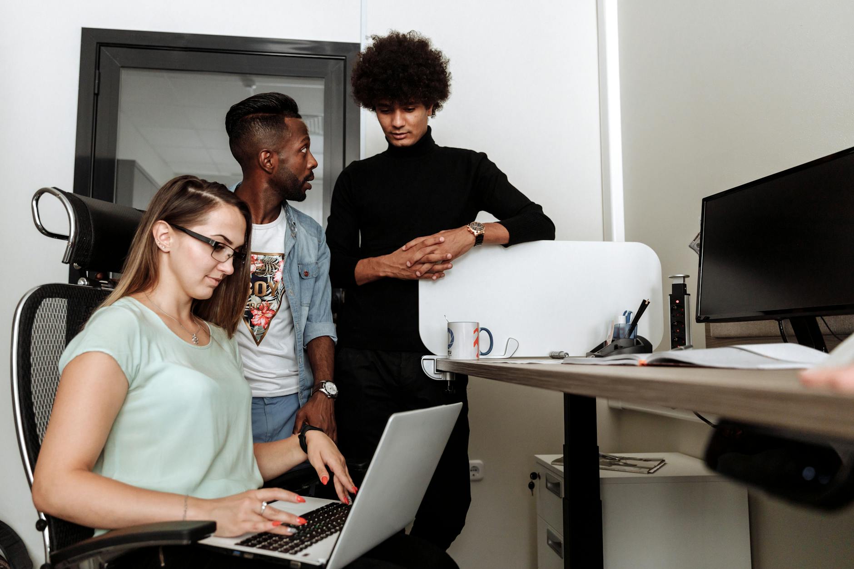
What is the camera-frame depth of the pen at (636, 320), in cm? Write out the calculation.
Edge pixels: (647, 299), (627, 337)
Real size across the view: about 11.0 cm
Apparent size = sqrt((647 - 627)^2 + (337 - 299)^2) = 43 px
Focal length: about 620 px
Distance = focal length * real size / apparent size = 620 * 11.0 / 43 = 158.6 cm
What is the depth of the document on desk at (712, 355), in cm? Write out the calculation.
Edge pixels: (570, 357), (828, 355)
Real size across the view: about 31.0 cm
Apparent size = sqrt((828 - 570)^2 + (357 - 355)^2) = 258 px
Distance = focal length * real size / apparent size = 620 * 31.0 / 258 = 74.5 cm
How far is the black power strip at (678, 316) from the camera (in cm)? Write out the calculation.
Edge pixels: (679, 274), (680, 347)
Real size across the view: about 18.3 cm
Apparent size = sqrt((680 - 679)^2 + (347 - 274)^2) = 73 px
Distance = focal length * real size / apparent size = 620 * 18.3 / 73 = 155.4 cm
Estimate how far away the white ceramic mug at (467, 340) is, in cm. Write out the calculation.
Edge pixels: (448, 340), (492, 340)
Real size across the view: about 11.8 cm
Apparent size = 492 - 448 = 44 px
Distance = focal length * real size / apparent size = 620 * 11.8 / 44 = 166.3 cm
